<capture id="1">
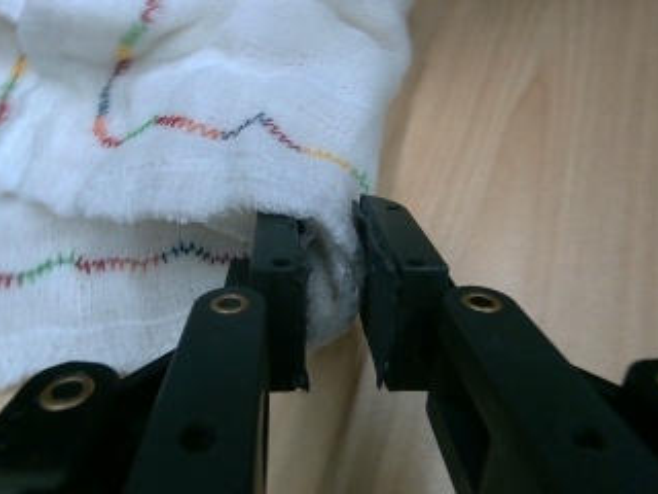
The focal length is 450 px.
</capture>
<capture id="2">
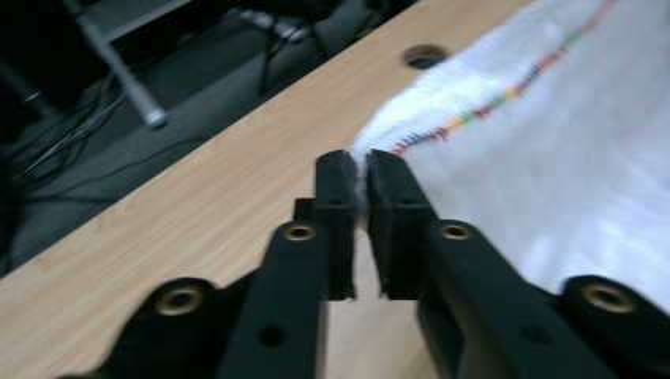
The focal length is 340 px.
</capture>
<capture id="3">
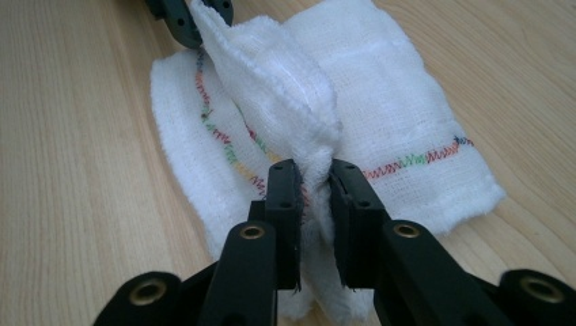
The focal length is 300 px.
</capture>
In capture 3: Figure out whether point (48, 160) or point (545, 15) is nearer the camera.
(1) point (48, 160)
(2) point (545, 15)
(1) point (48, 160)
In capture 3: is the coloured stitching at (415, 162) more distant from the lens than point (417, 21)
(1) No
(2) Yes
(1) No
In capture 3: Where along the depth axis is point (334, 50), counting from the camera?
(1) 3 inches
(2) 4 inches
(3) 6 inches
(3) 6 inches
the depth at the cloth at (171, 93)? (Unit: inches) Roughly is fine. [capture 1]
4 inches
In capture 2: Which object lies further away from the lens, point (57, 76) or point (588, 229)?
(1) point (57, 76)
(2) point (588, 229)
(1) point (57, 76)
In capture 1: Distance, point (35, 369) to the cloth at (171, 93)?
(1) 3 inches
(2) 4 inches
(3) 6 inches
(1) 3 inches
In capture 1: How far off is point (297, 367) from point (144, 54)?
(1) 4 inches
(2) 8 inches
(1) 4 inches
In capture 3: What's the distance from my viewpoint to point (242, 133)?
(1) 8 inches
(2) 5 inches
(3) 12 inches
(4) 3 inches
(2) 5 inches
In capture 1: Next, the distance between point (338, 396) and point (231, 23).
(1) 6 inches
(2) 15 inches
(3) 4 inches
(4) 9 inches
(3) 4 inches
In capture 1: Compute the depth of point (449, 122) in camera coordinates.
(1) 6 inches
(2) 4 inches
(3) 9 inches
(1) 6 inches
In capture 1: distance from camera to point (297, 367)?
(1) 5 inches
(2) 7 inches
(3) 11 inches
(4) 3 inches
(4) 3 inches
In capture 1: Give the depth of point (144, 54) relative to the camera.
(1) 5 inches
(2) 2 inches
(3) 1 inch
(1) 5 inches
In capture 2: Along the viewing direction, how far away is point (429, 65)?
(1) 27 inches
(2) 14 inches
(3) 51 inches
(2) 14 inches
